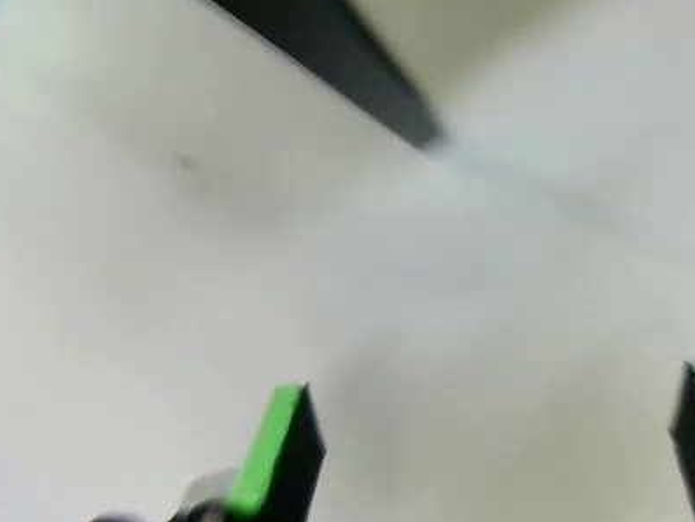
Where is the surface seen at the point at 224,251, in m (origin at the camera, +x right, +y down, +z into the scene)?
(-0.051, -0.004, 0.259)

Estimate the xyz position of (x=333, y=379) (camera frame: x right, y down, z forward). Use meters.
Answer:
(-0.006, 0.046, 0.246)

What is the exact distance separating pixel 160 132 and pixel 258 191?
0.057 m

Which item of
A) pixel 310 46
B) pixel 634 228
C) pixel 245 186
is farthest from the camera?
pixel 245 186

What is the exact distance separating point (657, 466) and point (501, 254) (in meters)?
0.101

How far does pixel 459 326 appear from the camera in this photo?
0.760 feet

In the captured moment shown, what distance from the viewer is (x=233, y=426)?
0.849 ft

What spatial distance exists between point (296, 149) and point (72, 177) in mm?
117

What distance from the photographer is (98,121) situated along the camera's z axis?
280 mm

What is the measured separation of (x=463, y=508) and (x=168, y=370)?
13.5cm

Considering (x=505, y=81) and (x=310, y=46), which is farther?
(x=505, y=81)

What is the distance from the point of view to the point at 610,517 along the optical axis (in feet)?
0.707

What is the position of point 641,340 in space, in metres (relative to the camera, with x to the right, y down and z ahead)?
(0.106, 0.030, 0.212)

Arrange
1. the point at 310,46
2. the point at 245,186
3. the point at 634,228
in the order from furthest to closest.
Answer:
the point at 245,186 → the point at 634,228 → the point at 310,46

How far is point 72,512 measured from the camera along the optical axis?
287 mm

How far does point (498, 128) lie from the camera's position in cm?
22.7

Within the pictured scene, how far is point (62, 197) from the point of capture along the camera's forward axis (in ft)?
0.936

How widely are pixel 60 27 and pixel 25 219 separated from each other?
0.324 feet

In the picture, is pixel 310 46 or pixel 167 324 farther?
pixel 167 324

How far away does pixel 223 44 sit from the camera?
0.261 m

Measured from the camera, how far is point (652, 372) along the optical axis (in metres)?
0.211

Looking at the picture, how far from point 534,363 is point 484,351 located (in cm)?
1.9

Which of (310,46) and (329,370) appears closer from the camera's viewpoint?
(310,46)
